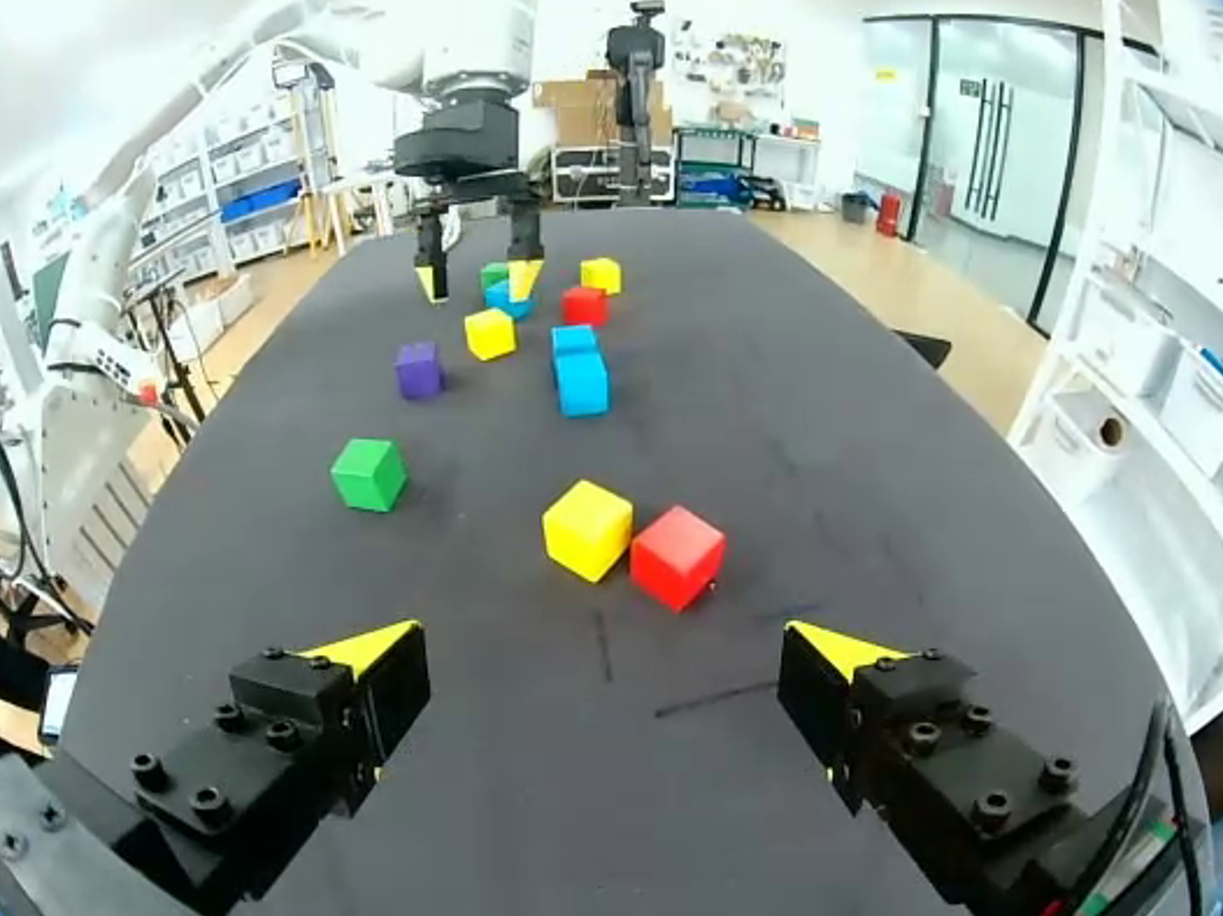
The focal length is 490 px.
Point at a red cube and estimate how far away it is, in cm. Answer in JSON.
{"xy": [682, 549], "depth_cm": 20.5}
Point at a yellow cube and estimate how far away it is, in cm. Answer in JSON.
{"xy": [589, 526], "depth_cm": 21.5}
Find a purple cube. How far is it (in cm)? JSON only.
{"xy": [417, 368], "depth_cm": 33.0}
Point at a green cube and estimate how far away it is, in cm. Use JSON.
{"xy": [370, 475], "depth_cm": 23.9}
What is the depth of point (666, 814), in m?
0.146
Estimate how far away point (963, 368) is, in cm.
201.9
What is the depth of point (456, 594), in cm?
22.1
